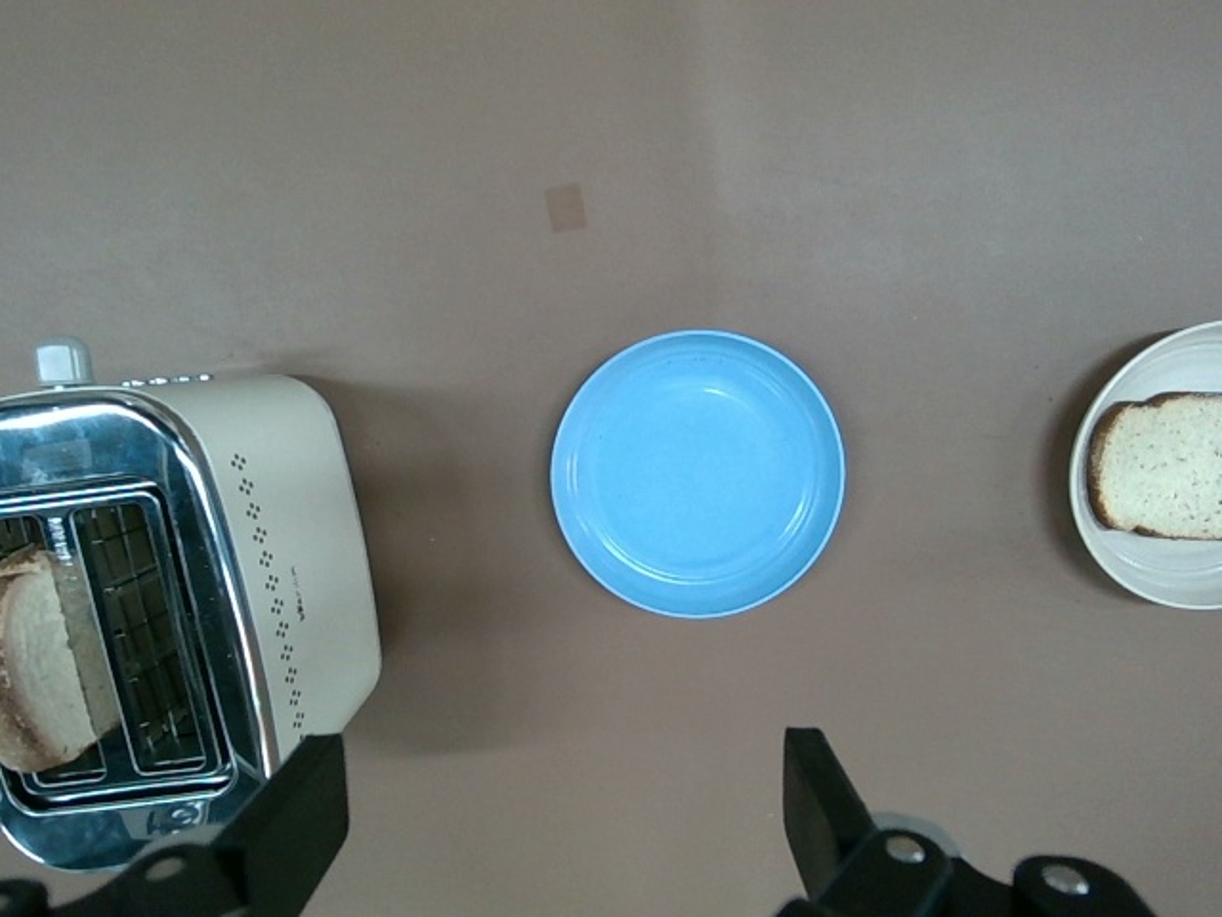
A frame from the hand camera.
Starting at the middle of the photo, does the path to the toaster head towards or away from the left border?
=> towards
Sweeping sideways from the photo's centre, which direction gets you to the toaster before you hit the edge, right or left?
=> left
